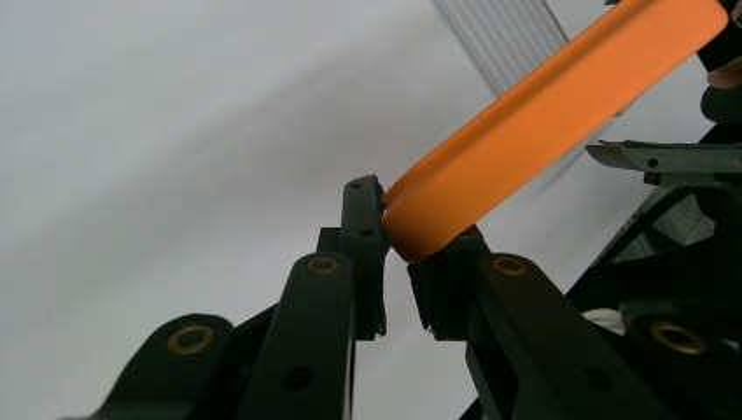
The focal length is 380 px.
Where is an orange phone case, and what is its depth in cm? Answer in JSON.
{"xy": [567, 76], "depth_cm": 7.3}
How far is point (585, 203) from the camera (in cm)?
31.8
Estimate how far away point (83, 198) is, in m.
0.19
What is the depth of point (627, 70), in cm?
7.3
